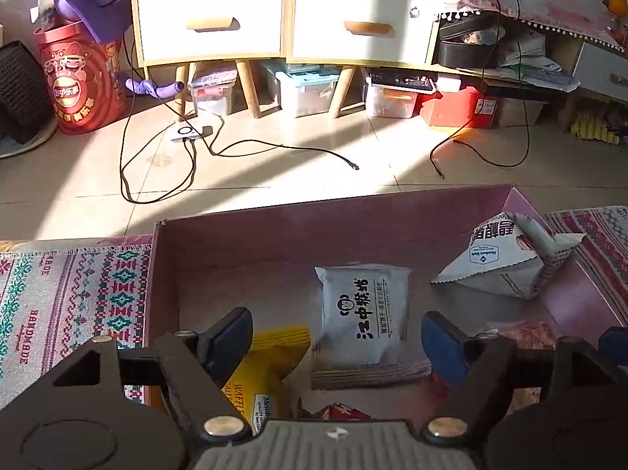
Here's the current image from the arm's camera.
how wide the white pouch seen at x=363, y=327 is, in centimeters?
about 4.5 cm

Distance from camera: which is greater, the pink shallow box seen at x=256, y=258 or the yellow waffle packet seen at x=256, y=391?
the pink shallow box

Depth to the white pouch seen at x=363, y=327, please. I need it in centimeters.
about 19.2 cm

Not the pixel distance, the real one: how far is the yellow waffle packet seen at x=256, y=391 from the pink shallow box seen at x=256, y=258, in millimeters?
about 112 mm

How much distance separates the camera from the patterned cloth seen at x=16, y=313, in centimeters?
about 18.2 cm

